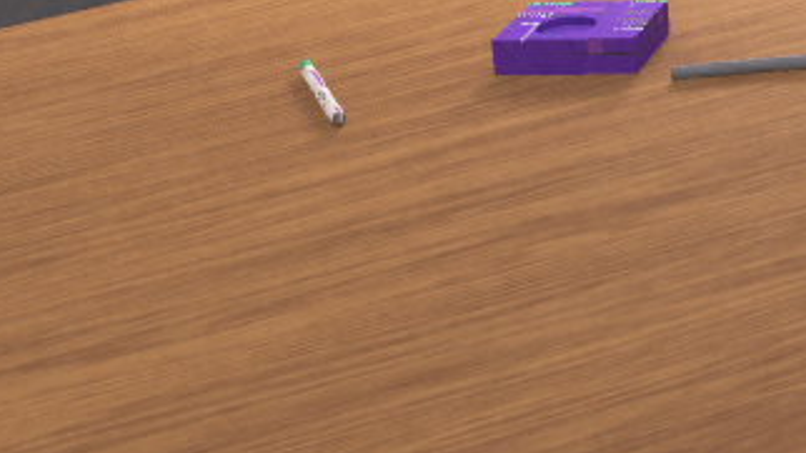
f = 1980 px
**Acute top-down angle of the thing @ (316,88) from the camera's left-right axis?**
~78°

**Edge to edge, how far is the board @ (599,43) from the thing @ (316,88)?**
~3 inches

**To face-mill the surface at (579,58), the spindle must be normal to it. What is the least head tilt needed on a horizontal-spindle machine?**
~0°

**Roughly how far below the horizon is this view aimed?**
~21°

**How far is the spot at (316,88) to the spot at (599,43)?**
~5 inches

